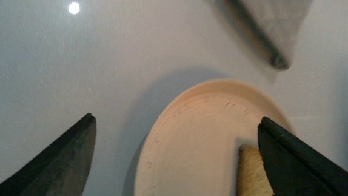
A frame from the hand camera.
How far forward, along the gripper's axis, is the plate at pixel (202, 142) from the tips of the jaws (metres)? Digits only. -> 0.114
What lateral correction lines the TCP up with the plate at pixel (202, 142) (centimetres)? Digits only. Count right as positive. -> 4.5
